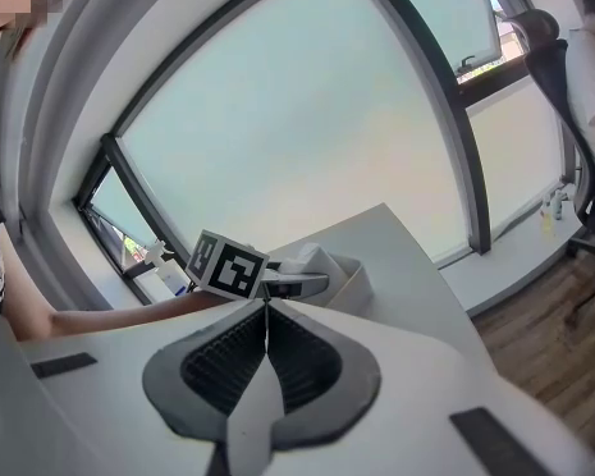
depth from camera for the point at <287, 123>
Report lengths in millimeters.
Looking through the camera, the point at <287, 123> is about 781mm away.
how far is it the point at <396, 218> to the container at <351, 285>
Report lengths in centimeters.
The distance separating the point at <396, 218> and the container at <351, 285> is roughly 26.4cm.
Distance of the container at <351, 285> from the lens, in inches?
In this image, the depth of the container at <351, 285> is roughly 11.5in.
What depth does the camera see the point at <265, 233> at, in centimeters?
The point at <265, 233> sits 106.7cm from the camera.
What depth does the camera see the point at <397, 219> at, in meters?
The camera sees the point at <397, 219> at a depth of 0.457m.
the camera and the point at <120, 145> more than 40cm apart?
yes
